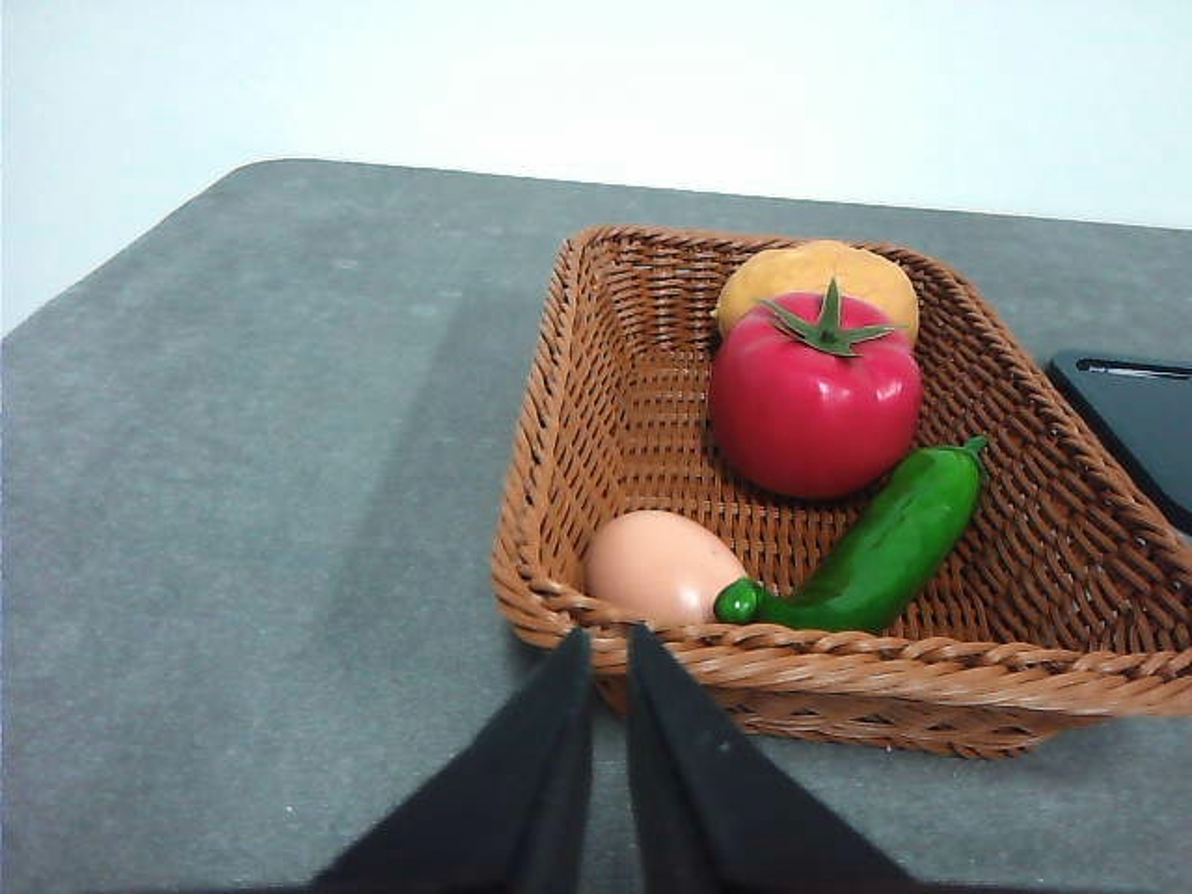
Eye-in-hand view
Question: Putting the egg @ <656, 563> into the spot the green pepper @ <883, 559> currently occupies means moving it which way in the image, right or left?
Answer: right

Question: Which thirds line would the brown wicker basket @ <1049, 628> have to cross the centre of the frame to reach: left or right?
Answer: left

